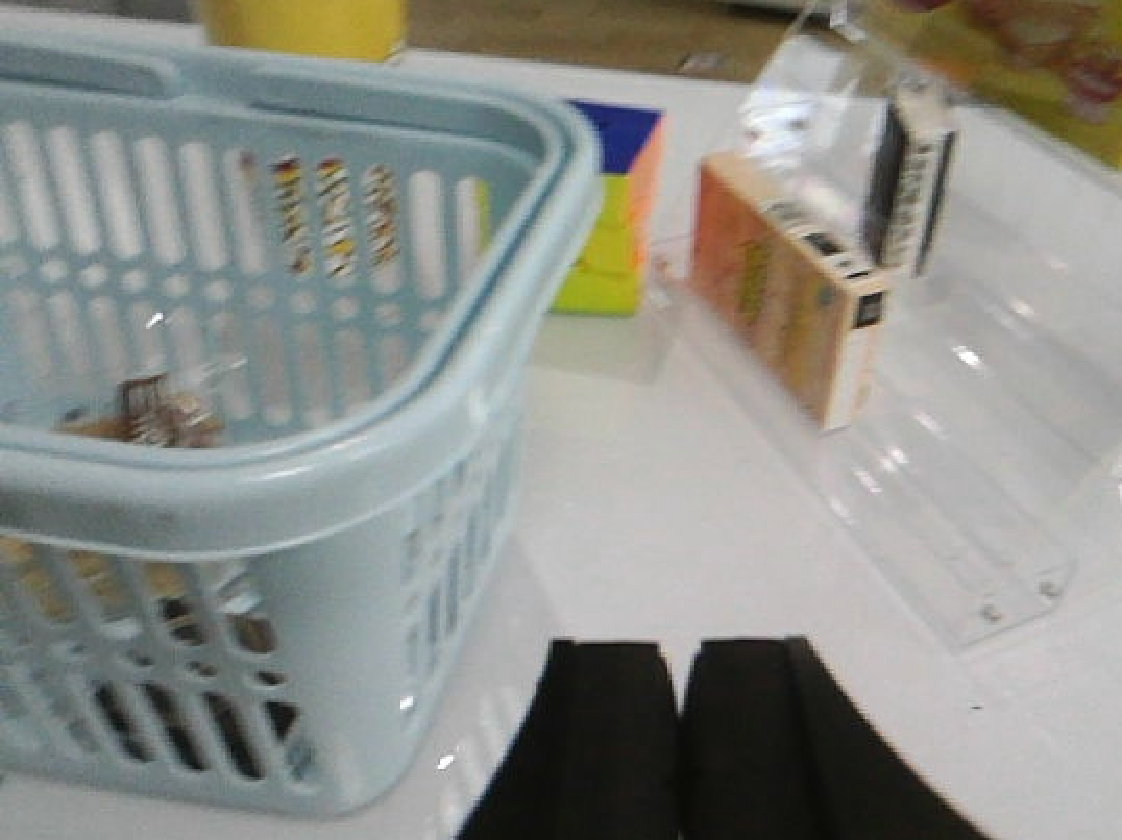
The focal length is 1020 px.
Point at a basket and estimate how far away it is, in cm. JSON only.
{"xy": [326, 244], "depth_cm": 41.8}
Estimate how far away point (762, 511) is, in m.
0.485
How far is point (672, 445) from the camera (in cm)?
51.9
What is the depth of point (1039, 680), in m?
0.415
